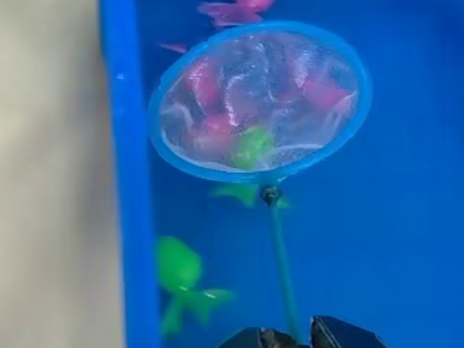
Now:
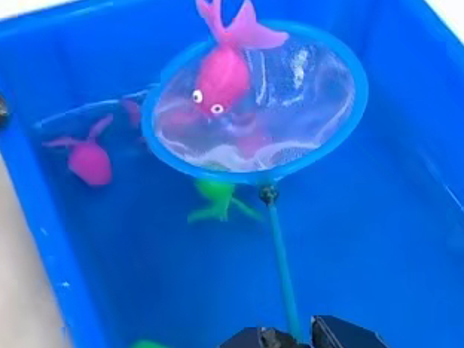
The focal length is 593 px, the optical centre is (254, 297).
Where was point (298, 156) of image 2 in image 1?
moved
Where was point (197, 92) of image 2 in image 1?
moved
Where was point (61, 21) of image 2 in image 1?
out of view
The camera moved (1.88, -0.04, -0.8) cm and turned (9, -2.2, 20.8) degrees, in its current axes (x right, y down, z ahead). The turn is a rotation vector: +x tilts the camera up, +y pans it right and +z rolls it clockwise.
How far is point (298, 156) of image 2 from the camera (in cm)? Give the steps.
In image 1: it moved, so can't triangulate
Estimated depth: about 18.5 cm
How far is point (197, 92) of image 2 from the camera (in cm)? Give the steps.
In image 1: it moved, so can't triangulate
Estimated depth: about 19.6 cm
